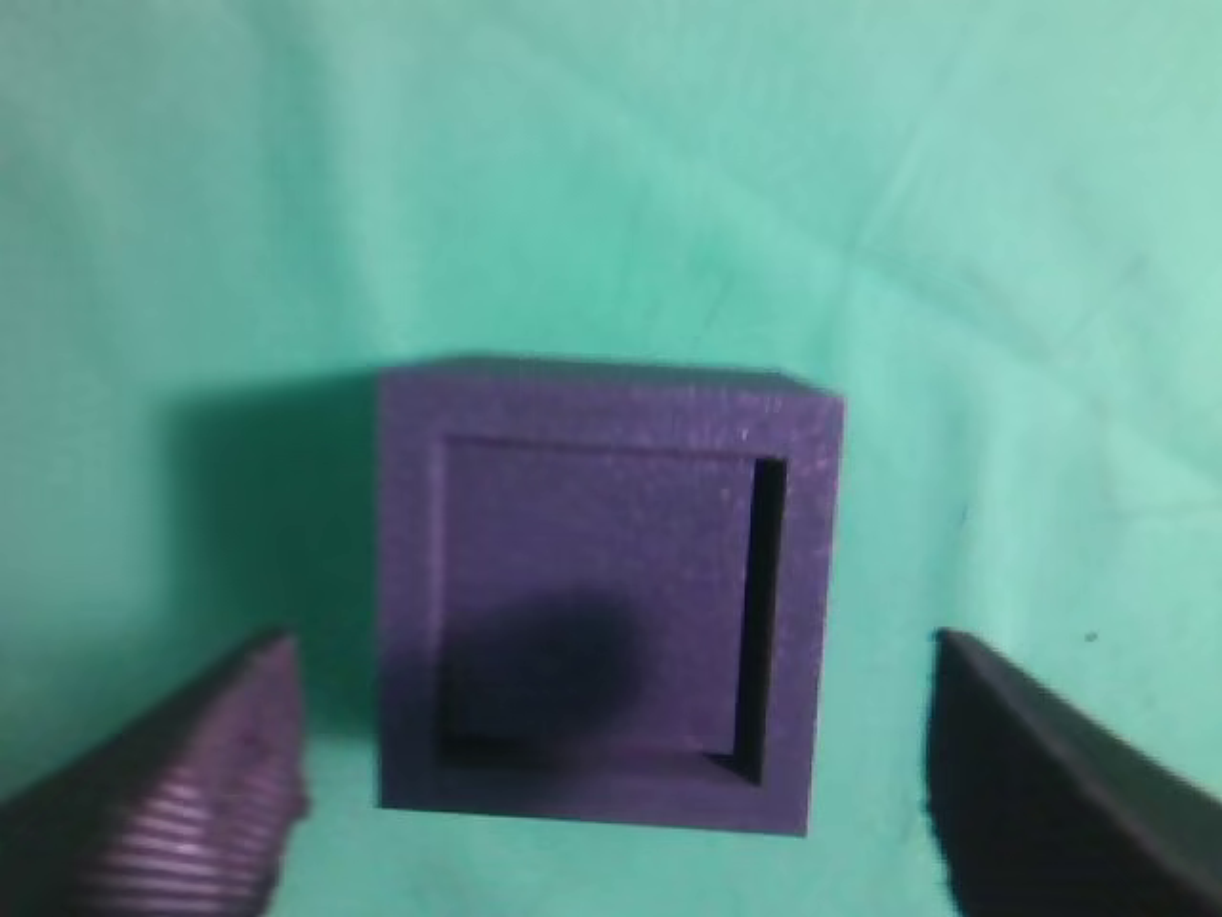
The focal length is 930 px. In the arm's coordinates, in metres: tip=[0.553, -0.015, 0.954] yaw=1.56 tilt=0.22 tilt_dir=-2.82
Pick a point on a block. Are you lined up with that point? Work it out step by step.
Block: pixel (589, 602)
Going straight down, the gripper lands at: (622, 497)
Gap right in the image ≈ -0.006 m
Gap up in the image ≈ -0.020 m
Image right, in the arm's axes = (cos(yaw), sin(yaw)) = (cos(1.56), sin(1.56)) = (0.011, 1.000)
Image up, in the arm's axes = (-sin(yaw), cos(yaw)) = (-1.000, 0.011)
Move = gap right · image right + gap up · image up = -0.006 · (0.011, 1.000) + (-0.020) · (-1.000, 0.011) = (0.020, -0.006) m
Goal = tip + move = (0.553, -0.015) + (0.020, -0.006) = (0.573, -0.021) m
Length of the move = √(0.020² + (-0.006)²) = 0.021 m
Lined up (within 0.02 m)? 0.021 ≥ 0.02, so no
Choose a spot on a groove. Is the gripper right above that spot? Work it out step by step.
Groove: pixel (405, 595)
Going straight down, the gripper lands at: (622, 497)
Gap right in the image ≈ -0.041 m
Gap up in the image ≈ -0.018 m
Image right, in the arm's axes = (cos(yaw), sin(yaw)) = (cos(1.56), sin(1.56)) = (0.011, 1.000)
Image up, in the arm's axes = (-sin(yaw), cos(yaw)) = (-1.000, 0.011)
Move = gap right · image right + gap up · image up = -0.041 · (0.011, 1.000) + (-0.018) · (-1.000, 0.011) = (0.018, -0.041) m
Goal = tip + move = (0.553, -0.015) + (0.018, -0.041) = (0.571, -0.056) m
Length of the move = √(0.018² + (-0.041)²) = 0.045 m
Lined up (within 0.02 m)? 0.045 ≥ 0.02, so no
